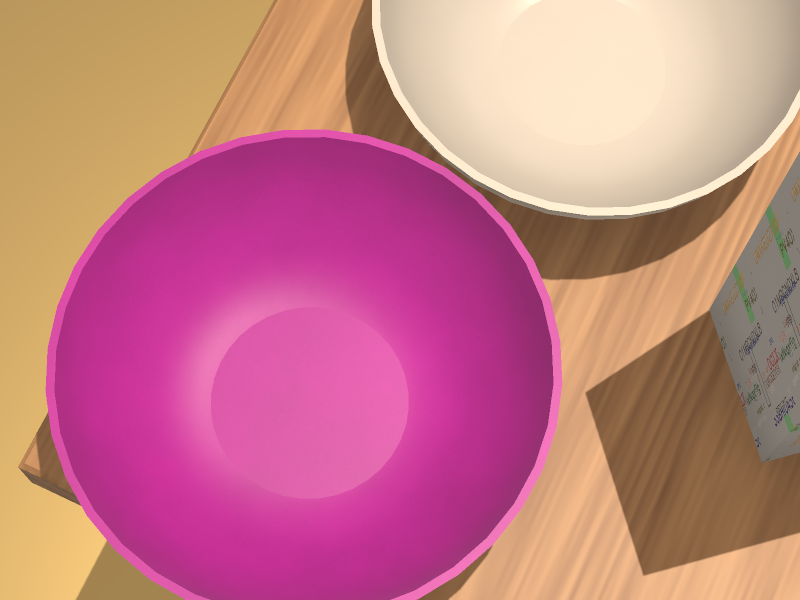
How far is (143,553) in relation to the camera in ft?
1.908

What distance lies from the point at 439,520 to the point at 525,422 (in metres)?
0.046

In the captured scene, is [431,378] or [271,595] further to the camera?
[431,378]

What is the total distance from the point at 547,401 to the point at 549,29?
0.554 ft

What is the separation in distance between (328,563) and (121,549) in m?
0.075

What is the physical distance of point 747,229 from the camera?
26.25 inches

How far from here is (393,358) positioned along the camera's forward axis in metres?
0.645

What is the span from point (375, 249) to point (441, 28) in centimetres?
9.4

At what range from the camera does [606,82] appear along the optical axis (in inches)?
26.82

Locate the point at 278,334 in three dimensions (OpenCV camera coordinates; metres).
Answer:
(-0.045, 0.013, 0.648)

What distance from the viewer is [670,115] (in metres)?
0.676

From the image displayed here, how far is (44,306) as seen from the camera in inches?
59.78

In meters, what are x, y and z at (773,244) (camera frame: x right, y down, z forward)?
(0.119, -0.018, 0.560)

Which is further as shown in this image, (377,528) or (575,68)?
(575,68)

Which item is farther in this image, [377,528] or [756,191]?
[756,191]

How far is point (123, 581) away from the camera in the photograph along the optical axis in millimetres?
1444

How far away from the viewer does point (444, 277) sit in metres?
0.640
